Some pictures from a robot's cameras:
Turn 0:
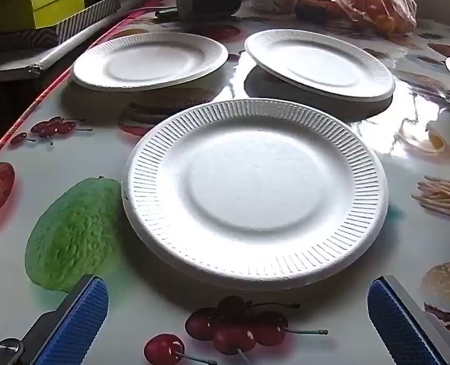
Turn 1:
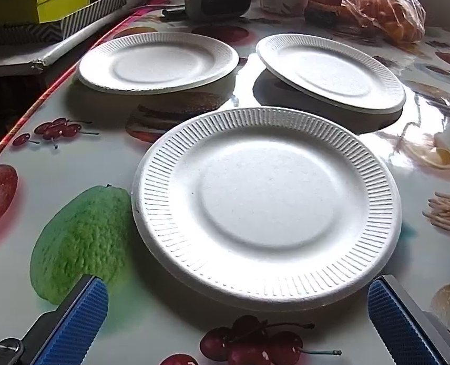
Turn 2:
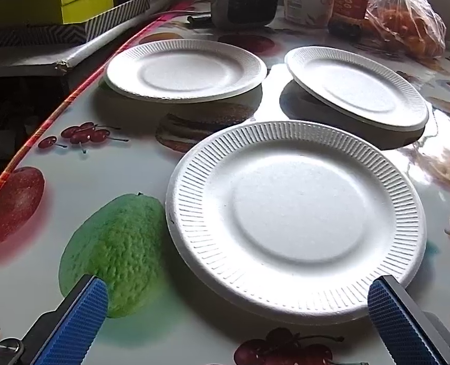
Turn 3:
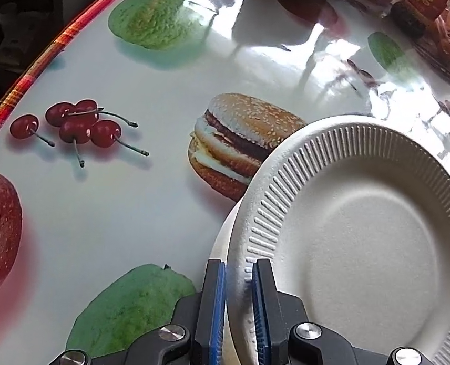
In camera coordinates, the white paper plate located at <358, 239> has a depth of 0.157 m.
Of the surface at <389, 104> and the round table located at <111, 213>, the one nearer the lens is the round table located at <111, 213>.
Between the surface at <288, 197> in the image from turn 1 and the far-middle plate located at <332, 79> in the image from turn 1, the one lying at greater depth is the far-middle plate located at <332, 79> in the image from turn 1.
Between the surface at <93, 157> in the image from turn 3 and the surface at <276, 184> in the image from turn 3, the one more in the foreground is the surface at <276, 184> in the image from turn 3.
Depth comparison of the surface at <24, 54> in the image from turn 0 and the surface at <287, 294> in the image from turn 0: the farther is the surface at <24, 54> in the image from turn 0.
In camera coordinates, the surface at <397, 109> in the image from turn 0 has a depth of 0.292 m.
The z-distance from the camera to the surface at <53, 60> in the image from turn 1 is 0.421 m.
